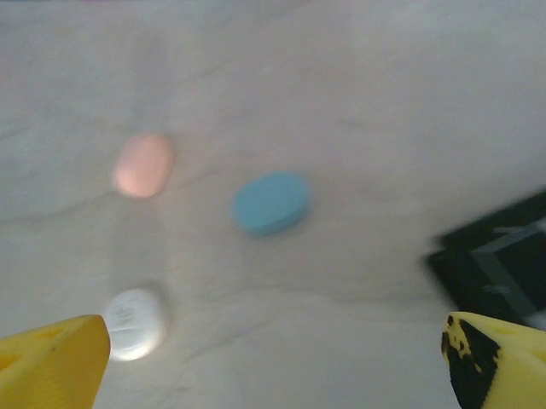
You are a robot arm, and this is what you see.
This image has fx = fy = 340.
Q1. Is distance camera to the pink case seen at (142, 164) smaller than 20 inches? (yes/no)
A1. Yes.

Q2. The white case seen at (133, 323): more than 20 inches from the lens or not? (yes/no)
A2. No.

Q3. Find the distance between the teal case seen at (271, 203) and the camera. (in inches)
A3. About 9.9 inches from the camera.

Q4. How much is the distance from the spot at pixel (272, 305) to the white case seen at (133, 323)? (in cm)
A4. Around 10.6 centimeters, point to point.

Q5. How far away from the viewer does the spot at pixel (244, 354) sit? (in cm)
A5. Approximately 22.9 centimeters.

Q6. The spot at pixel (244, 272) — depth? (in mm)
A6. Maybe 256 millimeters.

